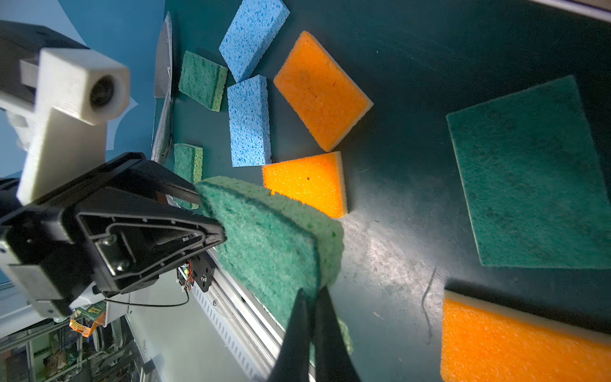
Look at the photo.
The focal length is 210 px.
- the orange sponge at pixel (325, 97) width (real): 7 cm
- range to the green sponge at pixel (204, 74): 37 cm
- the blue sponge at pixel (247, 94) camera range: 32 cm
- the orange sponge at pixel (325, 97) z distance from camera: 24 cm
